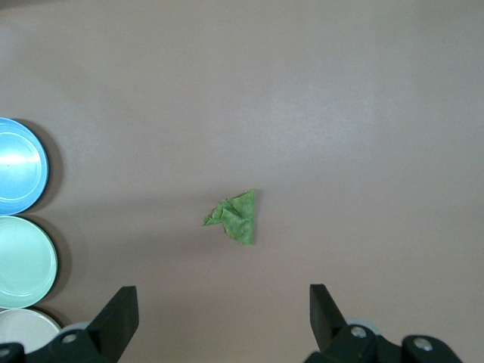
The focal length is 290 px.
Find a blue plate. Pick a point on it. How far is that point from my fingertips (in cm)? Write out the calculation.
Where the fingertips would meet: pixel (224, 289), depth ≈ 16.4 cm
Blue plate: pixel (24, 165), depth ≈ 58.9 cm
Ahead = object depth - fingertip depth = 58.9 - 16.4 = 42.5 cm
Right of the fingertips ≈ -43.5 cm
Down from the fingertips ≈ -9.4 cm
Distance = √(ahead² + right² + down²) = √(42.5² + (-43.5)² + (-9.4)²) = 61.5 cm
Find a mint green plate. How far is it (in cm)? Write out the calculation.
Pixel: (27, 251)
Opposite edges: (28, 221), (28, 305)
Apparent size = 305 - 221 = 84 px
Actual size ≈ 17.5 cm
Depth = focal length × actual size / apparent size = 290 × 17.5 / 84 = 60.4 cm
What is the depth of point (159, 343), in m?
0.621
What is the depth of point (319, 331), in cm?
13.0
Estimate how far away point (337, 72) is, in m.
0.555
